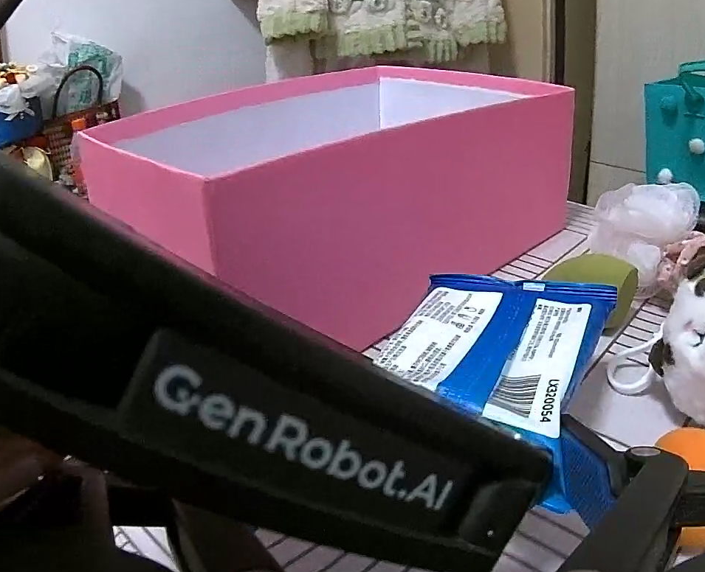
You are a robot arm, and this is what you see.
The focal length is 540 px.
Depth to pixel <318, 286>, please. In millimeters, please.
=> 246mm.
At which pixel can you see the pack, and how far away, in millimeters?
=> <503, 351>, 171mm
